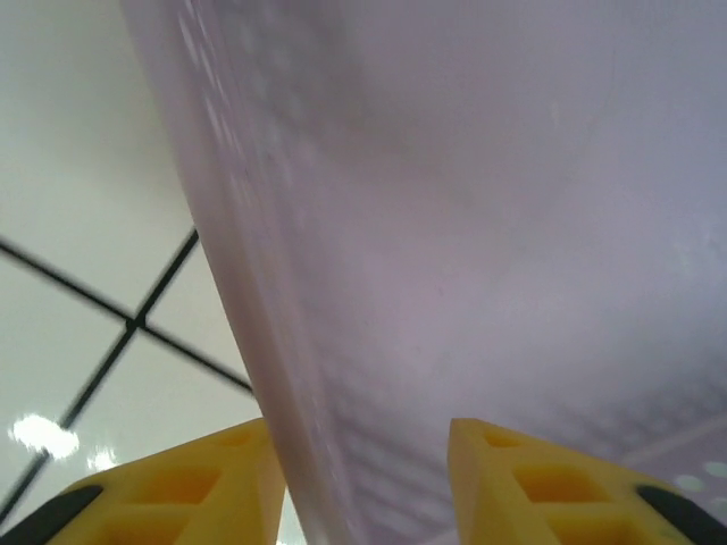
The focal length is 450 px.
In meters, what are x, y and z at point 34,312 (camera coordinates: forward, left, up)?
(0.140, 0.103, -0.012)

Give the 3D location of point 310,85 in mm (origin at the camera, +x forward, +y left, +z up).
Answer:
(146, 16, 62)

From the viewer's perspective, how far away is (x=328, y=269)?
154 millimetres

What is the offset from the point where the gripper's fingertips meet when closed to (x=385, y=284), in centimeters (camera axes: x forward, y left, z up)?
(6.5, -0.7, 3.1)

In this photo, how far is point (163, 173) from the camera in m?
0.144

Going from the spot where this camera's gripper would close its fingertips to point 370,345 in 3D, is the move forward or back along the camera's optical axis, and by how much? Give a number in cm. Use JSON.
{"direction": "forward", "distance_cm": 6.7}

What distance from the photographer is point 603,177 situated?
0.178 meters

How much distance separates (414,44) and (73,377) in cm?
15.9

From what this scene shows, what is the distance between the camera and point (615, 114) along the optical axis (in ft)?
0.577

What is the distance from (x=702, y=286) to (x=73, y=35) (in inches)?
10.04

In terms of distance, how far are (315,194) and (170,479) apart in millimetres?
99

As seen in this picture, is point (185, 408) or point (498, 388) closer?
point (185, 408)

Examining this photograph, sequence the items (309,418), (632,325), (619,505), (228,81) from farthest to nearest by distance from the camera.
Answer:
(632,325) > (309,418) > (228,81) > (619,505)

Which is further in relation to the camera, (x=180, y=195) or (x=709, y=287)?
(x=709, y=287)

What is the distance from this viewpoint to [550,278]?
0.174 metres

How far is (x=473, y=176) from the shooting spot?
0.536 feet

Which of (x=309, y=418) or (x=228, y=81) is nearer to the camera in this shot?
(x=228, y=81)

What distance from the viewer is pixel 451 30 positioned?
15.7cm

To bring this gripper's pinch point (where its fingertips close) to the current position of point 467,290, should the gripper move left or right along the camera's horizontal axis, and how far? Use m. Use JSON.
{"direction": "right", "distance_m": 0.038}

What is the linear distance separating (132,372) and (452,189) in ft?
0.416

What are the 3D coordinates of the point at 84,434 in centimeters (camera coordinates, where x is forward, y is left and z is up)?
(14.7, 9.2, -5.3)

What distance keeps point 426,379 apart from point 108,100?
142 mm

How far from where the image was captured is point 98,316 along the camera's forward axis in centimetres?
14.5

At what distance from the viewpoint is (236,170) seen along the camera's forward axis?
14.4cm

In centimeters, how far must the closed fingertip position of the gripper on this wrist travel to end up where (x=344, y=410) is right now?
7.1

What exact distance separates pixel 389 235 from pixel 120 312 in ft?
0.304

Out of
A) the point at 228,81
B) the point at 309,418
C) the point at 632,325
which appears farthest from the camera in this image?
the point at 632,325
